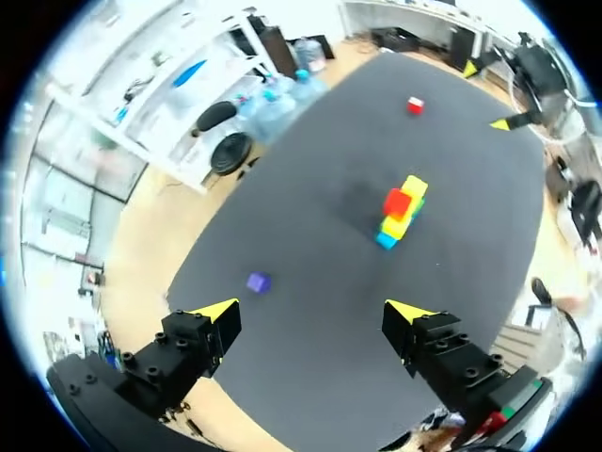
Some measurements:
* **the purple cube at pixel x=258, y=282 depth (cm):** 35.2
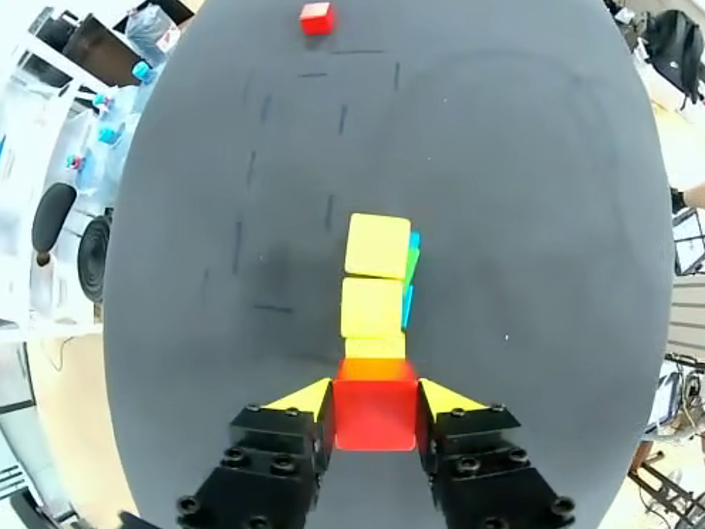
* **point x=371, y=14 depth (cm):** 26.6
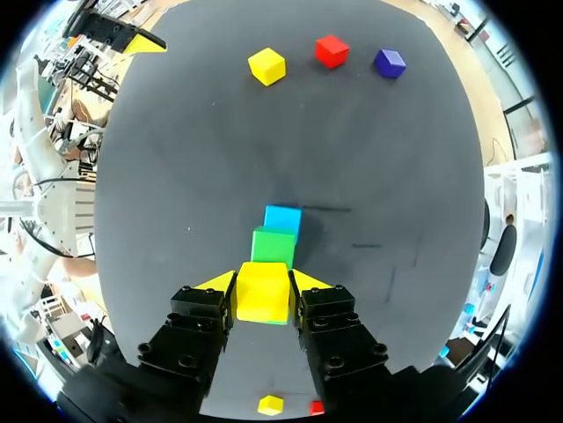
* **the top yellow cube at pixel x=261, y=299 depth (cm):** 9.3
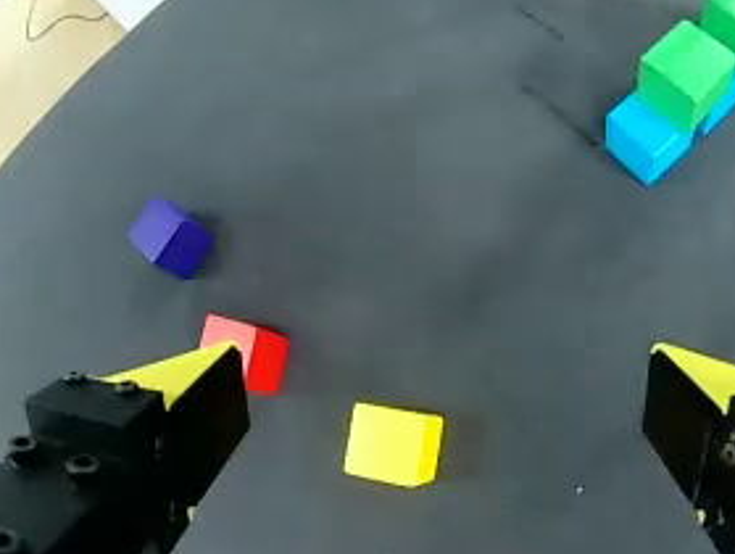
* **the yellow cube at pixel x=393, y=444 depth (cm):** 21.2
